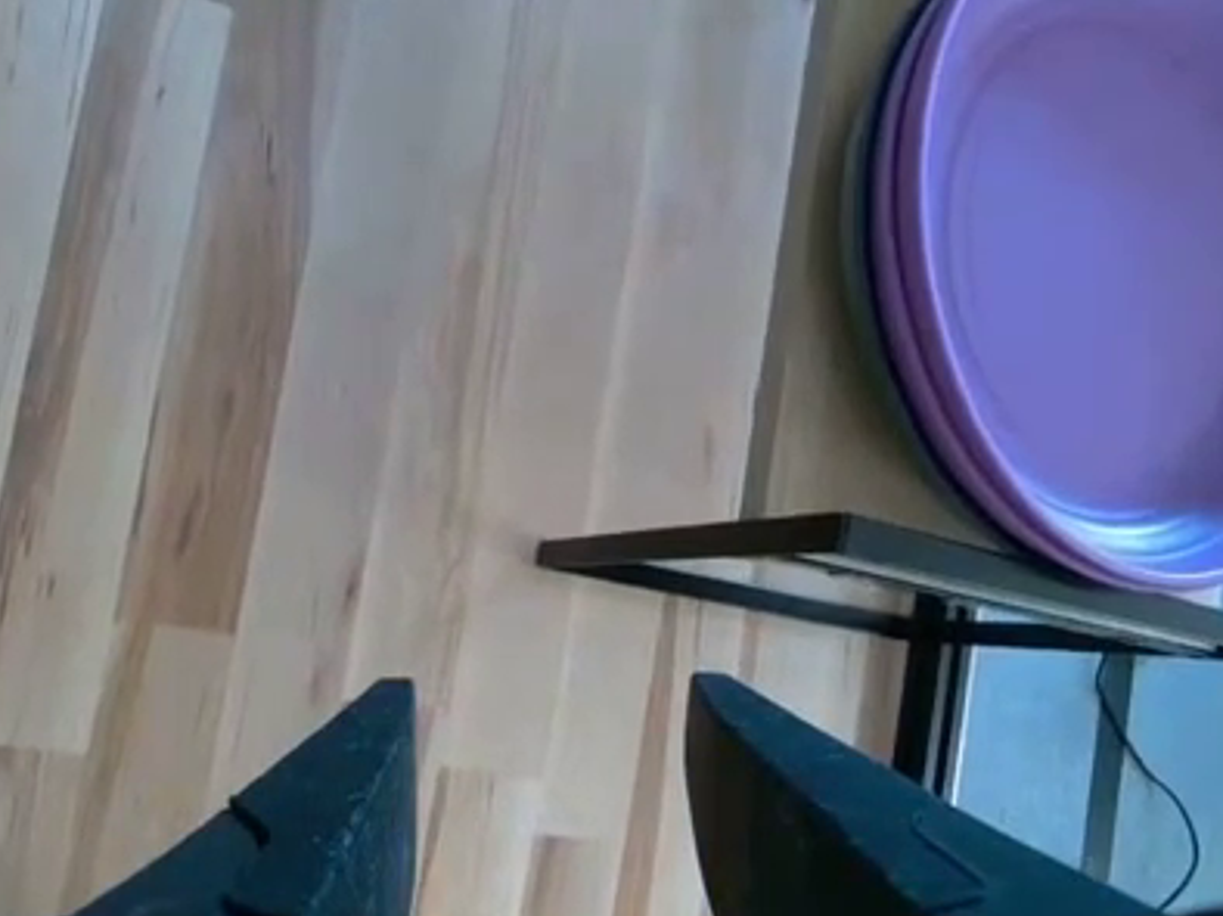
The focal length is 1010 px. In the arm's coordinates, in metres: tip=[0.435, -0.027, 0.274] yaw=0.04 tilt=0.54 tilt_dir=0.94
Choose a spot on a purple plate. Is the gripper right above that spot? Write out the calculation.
Purple plate: at (1146, 234)
Where the gripper would land: (230, 635)
Gap right in the image: about 0.251 m
Gap up in the image: about 0.124 m
Image right, in the arm's axes = (cos(yaw), sin(yaw)) = (cos(0.04), sin(0.04)) = (0.999, 0.040)
Image up, in the arm's axes = (-sin(yaw), cos(yaw)) = (-0.040, 0.999)
Move = gap right * image right + gap up * image up = 0.251 * (0.999, 0.040) + 0.124 * (-0.040, 0.999) = (0.246, 0.134) m
New position = tip + move = (0.435, -0.027) + (0.246, 0.134) = (0.681, 0.107) m
Distance to move = sqrt(0.246^2 + 0.134^2) = 0.280 m
Lined up (within 0.02 m)? 0.280 >= 0.02, so no
